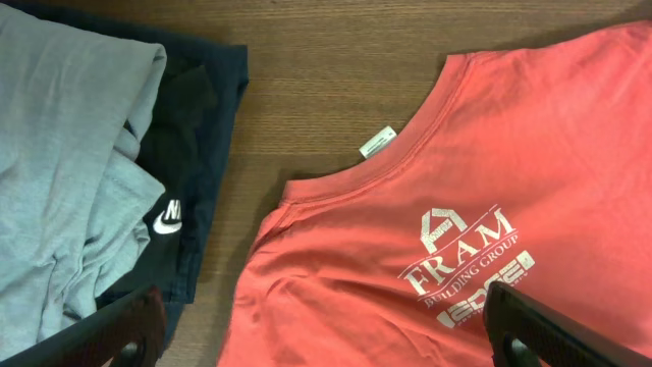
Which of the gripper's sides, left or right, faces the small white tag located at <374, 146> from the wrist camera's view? right
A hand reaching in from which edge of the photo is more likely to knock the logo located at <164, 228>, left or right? left
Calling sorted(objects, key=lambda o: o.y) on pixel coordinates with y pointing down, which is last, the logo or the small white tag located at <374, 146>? the logo
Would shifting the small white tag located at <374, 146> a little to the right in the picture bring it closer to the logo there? no
